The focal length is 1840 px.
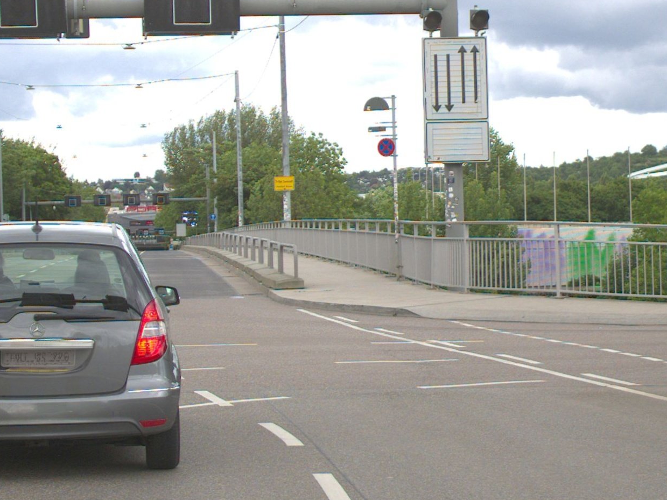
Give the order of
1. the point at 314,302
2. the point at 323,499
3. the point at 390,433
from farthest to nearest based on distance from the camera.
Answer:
the point at 314,302 > the point at 390,433 > the point at 323,499

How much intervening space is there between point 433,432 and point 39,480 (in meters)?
3.57

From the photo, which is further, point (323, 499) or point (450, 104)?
point (450, 104)

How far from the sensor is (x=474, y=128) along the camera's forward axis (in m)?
35.4

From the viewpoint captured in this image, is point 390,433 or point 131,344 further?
point 390,433

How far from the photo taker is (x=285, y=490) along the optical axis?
10674mm

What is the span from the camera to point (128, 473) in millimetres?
11455

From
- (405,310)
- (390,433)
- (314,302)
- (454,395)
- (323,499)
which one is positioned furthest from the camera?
(314,302)

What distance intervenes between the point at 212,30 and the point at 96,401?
973 inches

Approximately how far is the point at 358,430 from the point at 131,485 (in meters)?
3.21

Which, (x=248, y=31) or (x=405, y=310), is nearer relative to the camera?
(x=405, y=310)

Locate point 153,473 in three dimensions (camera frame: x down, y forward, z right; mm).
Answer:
(1374, 11417, -1112)

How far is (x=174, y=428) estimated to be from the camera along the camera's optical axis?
10769 mm

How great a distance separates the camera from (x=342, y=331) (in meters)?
26.9

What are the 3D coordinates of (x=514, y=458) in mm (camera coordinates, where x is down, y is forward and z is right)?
(1370, 12182, 1198)

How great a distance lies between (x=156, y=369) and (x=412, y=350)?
12.2 metres

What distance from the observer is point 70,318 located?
1060 cm

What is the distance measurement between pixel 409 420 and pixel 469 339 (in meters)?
10.3

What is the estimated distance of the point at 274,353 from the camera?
22203mm

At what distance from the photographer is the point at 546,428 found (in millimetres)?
14028

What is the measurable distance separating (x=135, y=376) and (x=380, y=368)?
936 centimetres

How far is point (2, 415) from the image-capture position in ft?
34.4

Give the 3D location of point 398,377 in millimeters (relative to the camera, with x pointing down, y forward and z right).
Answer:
(1282, 18652, 661)
